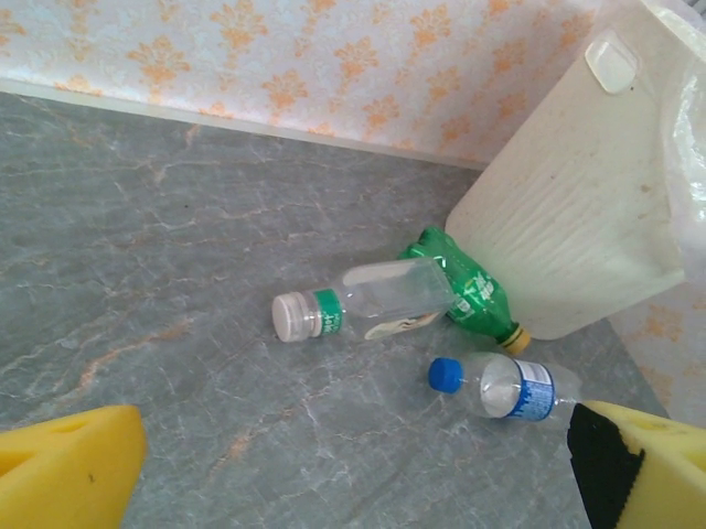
<question>Which would use up less space in a suitcase: the white-capped bottle at (378, 300) or the blue cap at (445, 369)?</question>
<answer>The blue cap.</answer>
<question>If your backpack had only a little room left, which would be easier to squeeze in: the white-capped bottle at (378, 300) or the blue cap at (445, 369)?</question>
<answer>The blue cap.</answer>
